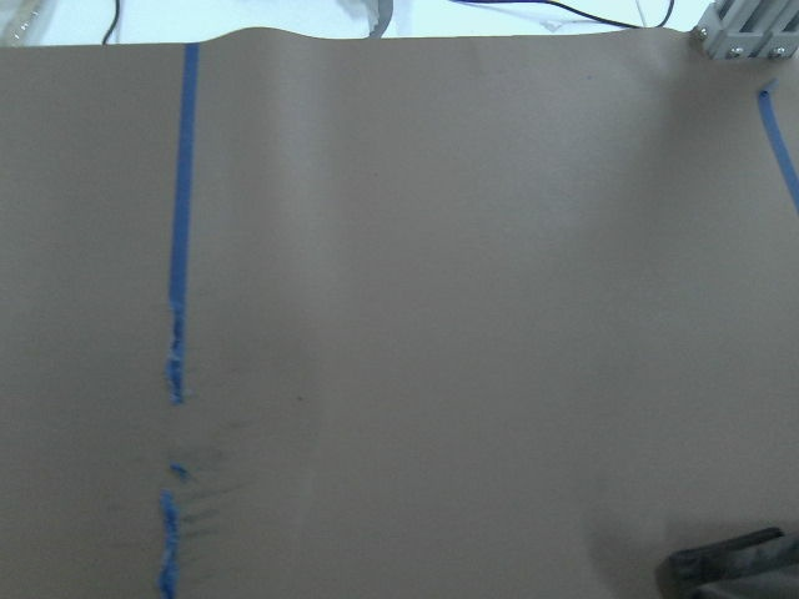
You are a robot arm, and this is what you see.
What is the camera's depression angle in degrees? 67
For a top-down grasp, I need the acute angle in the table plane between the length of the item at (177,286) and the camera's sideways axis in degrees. 85
